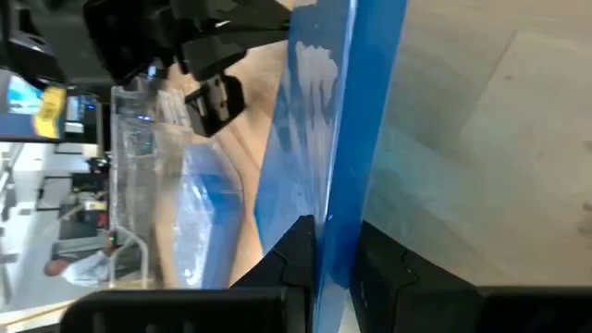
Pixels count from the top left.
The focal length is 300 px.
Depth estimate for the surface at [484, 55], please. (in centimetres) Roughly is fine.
10 cm

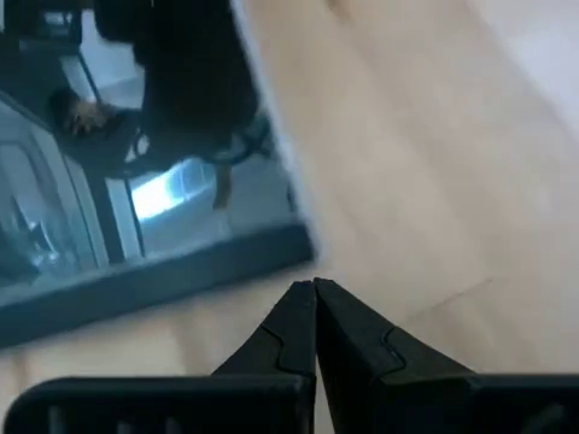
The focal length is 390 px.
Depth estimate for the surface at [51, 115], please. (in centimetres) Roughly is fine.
13 cm

